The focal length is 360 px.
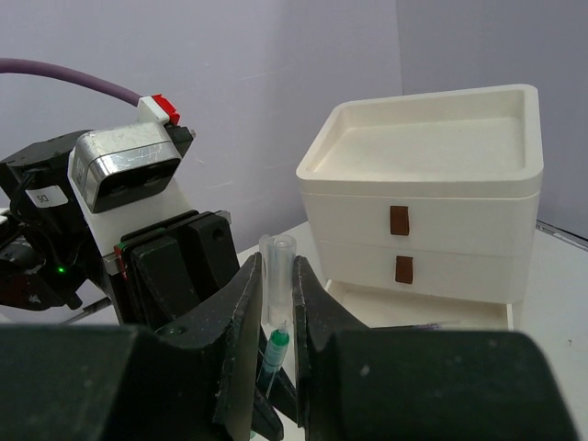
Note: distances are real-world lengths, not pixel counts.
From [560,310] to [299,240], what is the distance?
1.529 ft

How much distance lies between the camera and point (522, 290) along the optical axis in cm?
42.3

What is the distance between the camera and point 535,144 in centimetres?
36.7

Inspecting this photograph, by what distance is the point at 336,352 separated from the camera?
0.120 feet

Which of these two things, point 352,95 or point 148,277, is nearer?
point 148,277

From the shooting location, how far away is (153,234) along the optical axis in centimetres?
19.1

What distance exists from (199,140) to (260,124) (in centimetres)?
12.8

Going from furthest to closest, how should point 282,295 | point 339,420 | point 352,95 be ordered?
point 352,95, point 282,295, point 339,420

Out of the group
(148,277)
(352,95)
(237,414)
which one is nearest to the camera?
(237,414)

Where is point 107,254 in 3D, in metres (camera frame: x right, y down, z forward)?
(-0.099, 0.015, 0.189)

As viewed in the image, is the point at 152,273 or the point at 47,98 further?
the point at 47,98

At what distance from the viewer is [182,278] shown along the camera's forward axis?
7.48 inches

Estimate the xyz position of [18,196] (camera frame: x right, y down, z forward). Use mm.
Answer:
(-176, -19, 227)

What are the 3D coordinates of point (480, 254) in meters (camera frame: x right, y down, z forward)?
(0.211, 0.033, 0.404)

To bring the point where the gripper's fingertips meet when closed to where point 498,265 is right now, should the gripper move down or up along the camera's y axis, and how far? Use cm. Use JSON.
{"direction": "down", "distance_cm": 2.9}

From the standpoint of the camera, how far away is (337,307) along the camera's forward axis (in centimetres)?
9.3

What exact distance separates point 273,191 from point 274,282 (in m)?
0.681

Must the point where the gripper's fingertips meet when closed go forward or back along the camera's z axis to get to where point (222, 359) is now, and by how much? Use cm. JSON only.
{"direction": "back", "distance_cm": 9.1}

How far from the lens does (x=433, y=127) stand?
0.506 metres

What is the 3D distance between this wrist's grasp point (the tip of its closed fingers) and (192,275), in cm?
8.4

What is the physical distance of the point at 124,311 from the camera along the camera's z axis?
0.664 feet

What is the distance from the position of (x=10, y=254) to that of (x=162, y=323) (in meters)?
0.156

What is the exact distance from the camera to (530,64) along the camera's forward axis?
566 mm

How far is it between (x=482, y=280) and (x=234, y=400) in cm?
42.6

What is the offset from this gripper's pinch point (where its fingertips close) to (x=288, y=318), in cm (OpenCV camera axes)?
(0.4, 2.3, 0.3)

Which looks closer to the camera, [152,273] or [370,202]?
[152,273]

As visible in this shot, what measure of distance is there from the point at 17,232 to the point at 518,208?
1.461 feet
